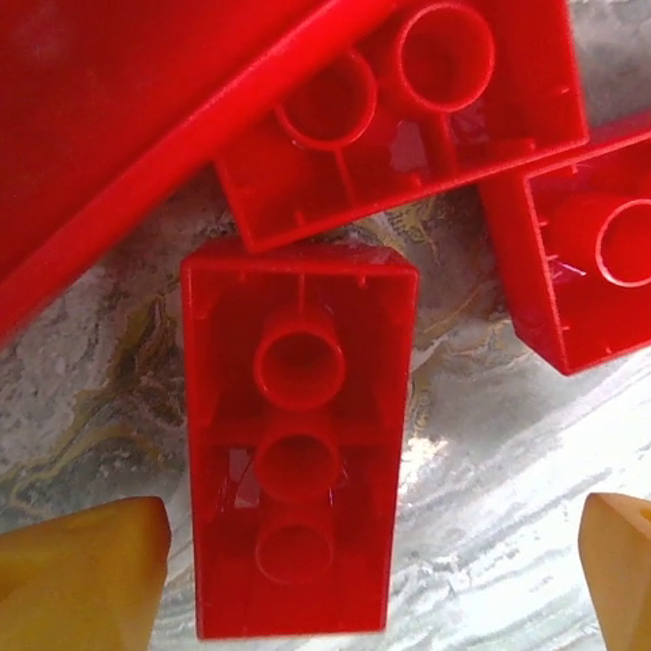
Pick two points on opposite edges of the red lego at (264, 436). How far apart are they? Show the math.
Physical size ≈ 3.2 cm
Endpoints: (189, 440), (401, 431)
Apparent size = √((401 − 189)² + (440 − 431)²) = 212 px
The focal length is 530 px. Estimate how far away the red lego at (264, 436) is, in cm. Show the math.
Distance from the camera = focal length × physical size ÷ apparent size = 530 × 3.2 ÷ 212 = 8.0 cm
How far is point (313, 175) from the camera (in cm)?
7.2
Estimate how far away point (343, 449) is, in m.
0.09
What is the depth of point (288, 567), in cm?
8.5
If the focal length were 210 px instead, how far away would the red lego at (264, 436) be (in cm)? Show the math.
Distance from the camera = focal length × physical size ÷ apparent size = 210 × 3.2 ÷ 212 = 3.2 cm
